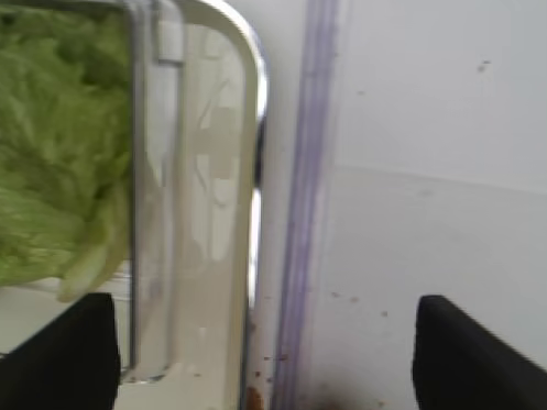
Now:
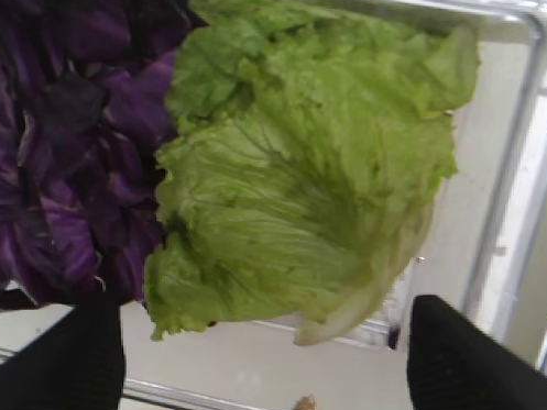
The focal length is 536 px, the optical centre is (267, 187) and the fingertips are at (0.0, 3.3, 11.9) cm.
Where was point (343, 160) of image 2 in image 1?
[27, 133]
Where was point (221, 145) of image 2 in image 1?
out of view
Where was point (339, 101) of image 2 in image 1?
[17, 83]
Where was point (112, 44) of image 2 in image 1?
out of view
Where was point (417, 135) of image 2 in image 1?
[95, 107]
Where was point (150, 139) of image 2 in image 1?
out of view
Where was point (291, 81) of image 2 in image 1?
out of view
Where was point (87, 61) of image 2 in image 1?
out of view
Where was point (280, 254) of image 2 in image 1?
[21, 222]
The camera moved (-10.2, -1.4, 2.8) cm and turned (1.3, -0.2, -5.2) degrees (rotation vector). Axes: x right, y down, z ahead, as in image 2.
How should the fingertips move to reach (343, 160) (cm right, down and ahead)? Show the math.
Match in image 1: (27, 133)
Lens distortion: small
With the camera's turn undone = (27, 133) rotated by (-1.3, 0.2, 5.2) degrees = (35, 124)
Disparity in x = 35 - 343 = -308 px
Pixels from centre = 35 - 267 = -232 px
Depth = (focal length · move right - pixels from centre · move ahead) / disparity = (536 · (-10.2) - (-232) · 2.8) / (-308) = (-5467.2 - (-649.6)) / (-308) = -4817.6 / (-308) = 15.6 cm
Right of the camera = (x - centre x) · depth / focal length = (343 - 267) · 15.6 / 536 = 2.2 cm
Down from the camera = (y - centre y) · depth / focal length = (160 - 187) · 15.6 / 536 = -0.8 cm
Offset = (right, down, depth) - fingertips = (2.2, -0.8, 15.6) - (0.0, 3.3, 11.9) = (2.2, -4.1, 3.7) cm
Between the fingers? no
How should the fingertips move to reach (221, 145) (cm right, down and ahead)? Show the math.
Match in image 1: out of view, so can't triangulate
Depth by eye ≈ 17.1 cm
Right of the camera = (x - centre x) · depth / focal length = (221 - 267) · 17.1 / 536 = -1.5 cm
Down from the camera = (y - centre y) · depth / focal length = (145 - 187) · 17.1 / 536 = -1.3 cm
Offset = (right, down, depth) - fingertips = (-1.5, -1.3, 17.1) - (0.0, 3.3, 11.9) = (-1.5, -4.6, 5.2) cm
Between the fingers? no
